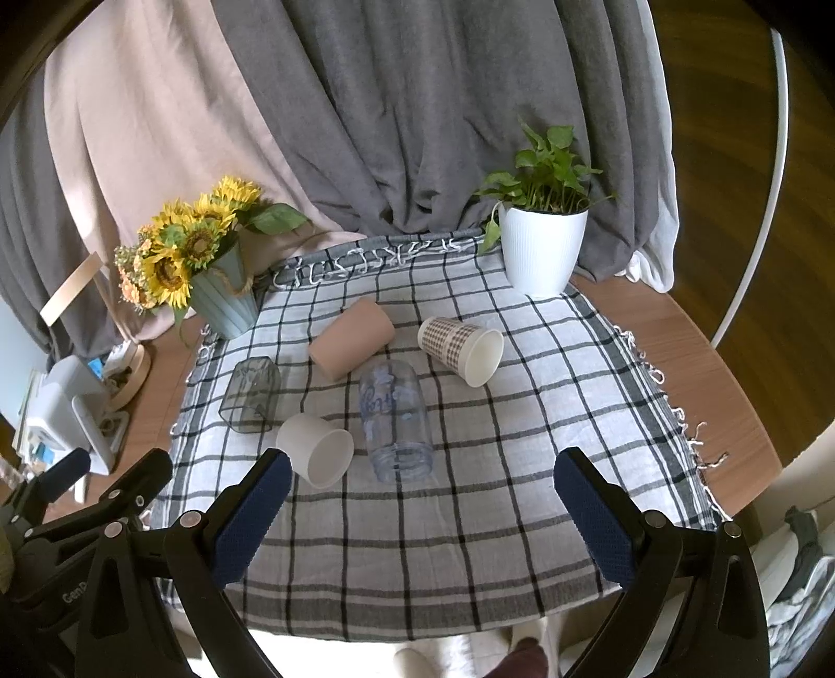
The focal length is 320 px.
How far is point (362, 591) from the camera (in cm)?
24.5
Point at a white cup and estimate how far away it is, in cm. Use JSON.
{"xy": [315, 449], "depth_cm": 29.1}
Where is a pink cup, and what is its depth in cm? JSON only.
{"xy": [350, 339], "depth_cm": 41.0}
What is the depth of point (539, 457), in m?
0.322
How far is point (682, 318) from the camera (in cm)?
43.6
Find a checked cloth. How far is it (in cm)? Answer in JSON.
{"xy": [469, 500], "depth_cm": 30.1}
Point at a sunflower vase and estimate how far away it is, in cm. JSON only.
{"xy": [225, 300], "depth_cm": 47.2}
